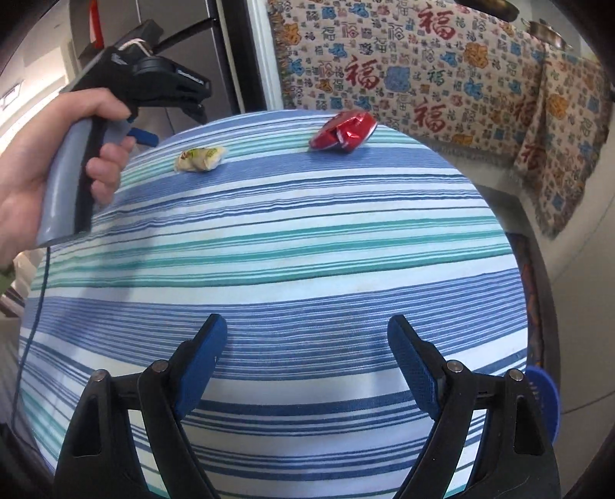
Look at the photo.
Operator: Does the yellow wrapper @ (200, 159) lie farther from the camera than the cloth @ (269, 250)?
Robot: Yes.
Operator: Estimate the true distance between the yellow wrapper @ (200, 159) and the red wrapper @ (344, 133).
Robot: 17.4 cm.
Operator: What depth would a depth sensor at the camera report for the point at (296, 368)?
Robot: 13.2 cm.
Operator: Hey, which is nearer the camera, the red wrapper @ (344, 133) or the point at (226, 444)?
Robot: The point at (226, 444).
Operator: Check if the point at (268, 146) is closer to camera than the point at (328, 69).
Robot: Yes.
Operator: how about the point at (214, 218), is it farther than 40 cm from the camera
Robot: No.
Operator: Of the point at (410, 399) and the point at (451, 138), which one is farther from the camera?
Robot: The point at (451, 138).
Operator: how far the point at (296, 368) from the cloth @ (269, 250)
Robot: 9.5 cm.
